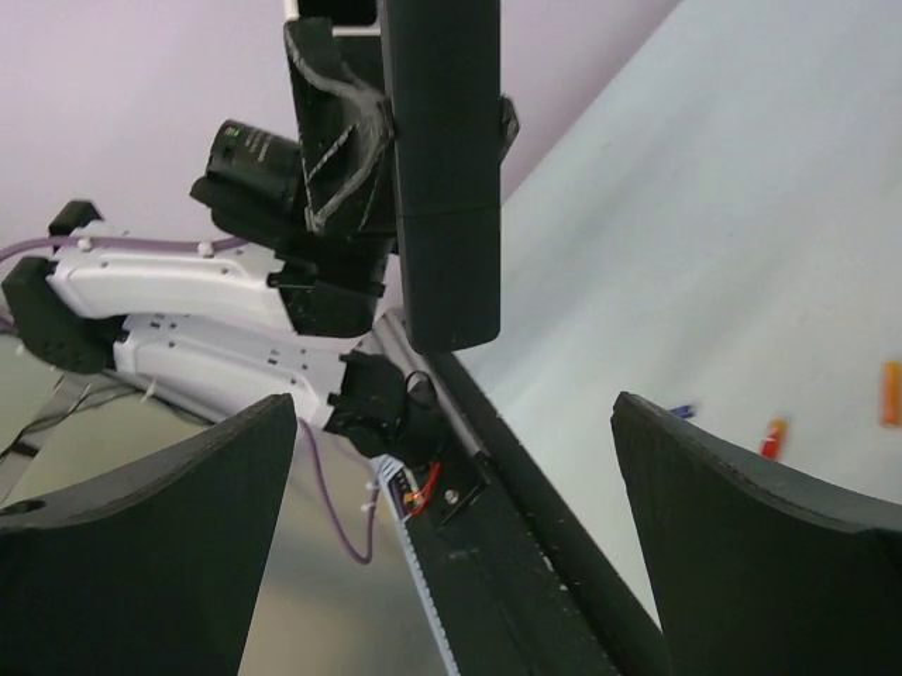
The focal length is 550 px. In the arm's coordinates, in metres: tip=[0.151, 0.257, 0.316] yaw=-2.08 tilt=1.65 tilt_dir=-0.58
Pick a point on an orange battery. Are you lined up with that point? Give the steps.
Orange battery: pixel (771, 444)
Spot straight below the gripper: (810, 650)
Offset right in the image ≈ 0.029 m, after correcting for the viewing angle (in raw pixels, the point is left of the landing spot)
Offset up in the image ≈ 0.120 m
Image right, in the arm's axes = (cos(yaw), sin(yaw)) = (cos(-2.08), sin(-2.08)) = (-0.487, -0.873)
Image up, in the arm's axes = (-sin(yaw), cos(yaw)) = (0.873, -0.487)
Move = offset right * image right + offset up * image up = 0.029 * (-0.487, -0.873) + 0.120 * (0.873, -0.487) = (0.091, -0.084) m
New position = tip + move = (0.151, 0.257) + (0.091, -0.084) = (0.242, 0.173) m
Distance to move = sqrt(0.091^2 + (-0.084)^2) = 0.124 m
Lined up (within 0.02 m)? 0.124 >= 0.02, so no
